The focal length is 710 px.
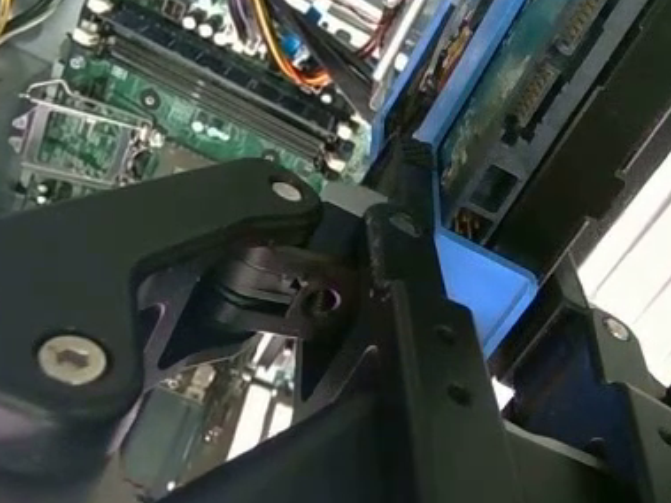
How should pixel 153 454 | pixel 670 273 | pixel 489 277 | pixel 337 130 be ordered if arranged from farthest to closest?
pixel 670 273, pixel 153 454, pixel 337 130, pixel 489 277

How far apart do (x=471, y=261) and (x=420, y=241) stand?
0.54 inches

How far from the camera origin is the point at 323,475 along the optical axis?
7.2cm

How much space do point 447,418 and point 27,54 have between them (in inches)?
16.44

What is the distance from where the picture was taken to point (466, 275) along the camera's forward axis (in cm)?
11.9

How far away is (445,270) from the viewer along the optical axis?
11.9 centimetres

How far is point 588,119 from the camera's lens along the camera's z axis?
11.5 centimetres

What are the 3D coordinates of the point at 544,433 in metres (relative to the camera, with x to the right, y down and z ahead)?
(0.035, 0.031, 0.115)

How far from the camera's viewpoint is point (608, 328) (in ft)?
0.38

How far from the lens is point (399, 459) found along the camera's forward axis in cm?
7.1

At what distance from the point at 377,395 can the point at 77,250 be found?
3.8cm

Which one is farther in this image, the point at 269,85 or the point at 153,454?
the point at 153,454

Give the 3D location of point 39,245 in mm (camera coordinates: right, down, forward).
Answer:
(-32, -1, 80)

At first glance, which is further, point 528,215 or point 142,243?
point 528,215

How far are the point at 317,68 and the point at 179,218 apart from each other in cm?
29.0

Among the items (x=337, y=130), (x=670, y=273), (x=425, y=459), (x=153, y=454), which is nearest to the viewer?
(x=425, y=459)

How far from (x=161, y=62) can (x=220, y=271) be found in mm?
326

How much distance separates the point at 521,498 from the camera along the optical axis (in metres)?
0.07

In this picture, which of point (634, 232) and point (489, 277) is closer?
point (489, 277)

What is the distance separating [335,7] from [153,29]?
0.11m

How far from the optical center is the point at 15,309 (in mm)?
71

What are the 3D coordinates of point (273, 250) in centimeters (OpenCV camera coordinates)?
(-0.9, 0.0, 10.7)

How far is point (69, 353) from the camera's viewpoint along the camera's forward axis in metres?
0.07
